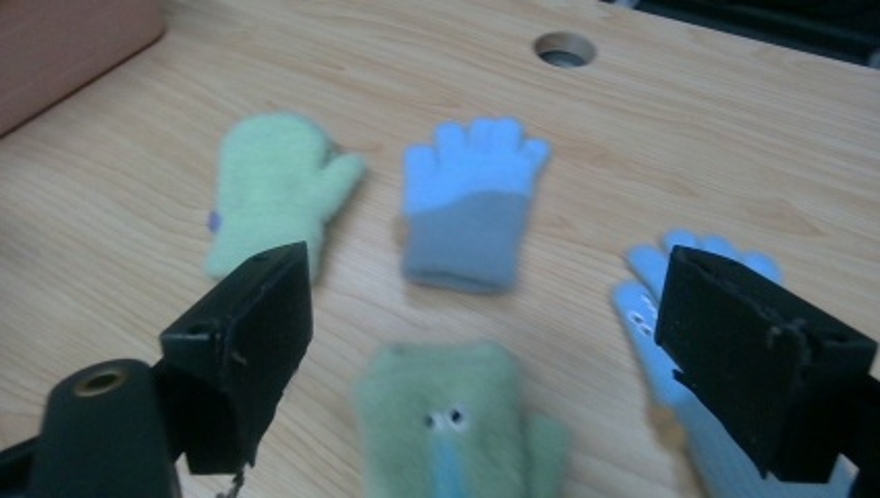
gripper opening for the blue-and-grey knitted glove located at (472, 204) (mm) = 71
